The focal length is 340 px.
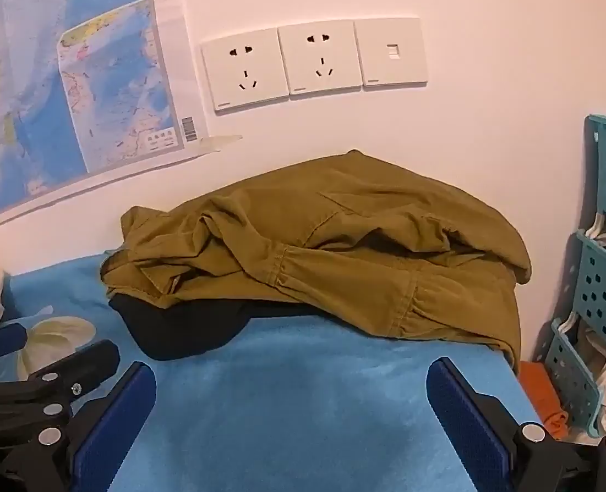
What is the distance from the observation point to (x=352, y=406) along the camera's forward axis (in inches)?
7.72

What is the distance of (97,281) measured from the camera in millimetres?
353

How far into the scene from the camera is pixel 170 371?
24.0 cm

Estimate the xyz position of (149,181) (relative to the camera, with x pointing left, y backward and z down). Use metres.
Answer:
(0.164, -0.336, -0.072)

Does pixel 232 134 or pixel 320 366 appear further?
pixel 232 134

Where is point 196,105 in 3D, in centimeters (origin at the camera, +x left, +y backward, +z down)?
(10.5, -30.9, -14.3)

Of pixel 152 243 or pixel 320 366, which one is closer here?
pixel 320 366

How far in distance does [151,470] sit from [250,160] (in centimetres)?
29.0

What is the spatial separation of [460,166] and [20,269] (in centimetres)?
59.6

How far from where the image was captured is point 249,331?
0.886ft

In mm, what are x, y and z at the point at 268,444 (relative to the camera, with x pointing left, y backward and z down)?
(20, -176, 118)

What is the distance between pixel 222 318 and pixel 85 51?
324 millimetres

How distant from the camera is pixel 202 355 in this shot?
9.91 inches

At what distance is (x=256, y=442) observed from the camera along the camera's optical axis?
17.8cm

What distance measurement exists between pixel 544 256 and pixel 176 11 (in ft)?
1.829

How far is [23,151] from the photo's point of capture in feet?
0.984

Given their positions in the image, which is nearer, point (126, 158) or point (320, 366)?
point (320, 366)

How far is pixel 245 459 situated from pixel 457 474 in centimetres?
12.3

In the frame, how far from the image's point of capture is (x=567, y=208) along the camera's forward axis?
372 mm

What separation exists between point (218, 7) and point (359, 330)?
330mm

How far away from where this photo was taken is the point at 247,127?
32.3 centimetres
